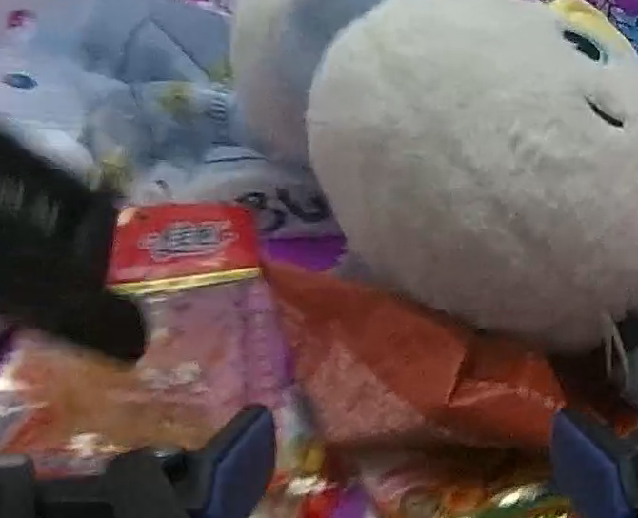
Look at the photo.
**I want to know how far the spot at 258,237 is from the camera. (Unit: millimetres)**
319 mm.

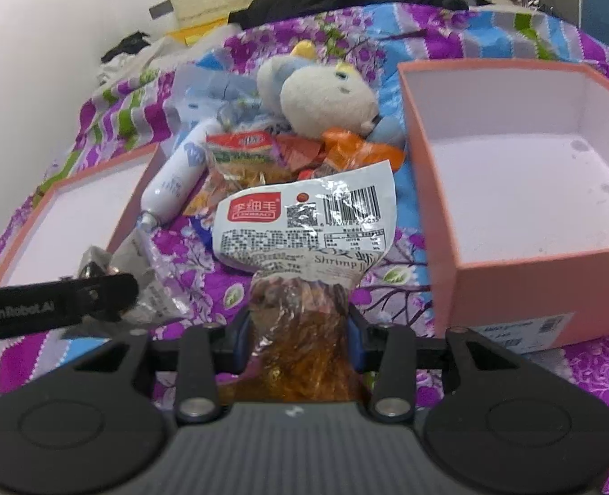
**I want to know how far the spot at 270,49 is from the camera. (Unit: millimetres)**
600 mm.

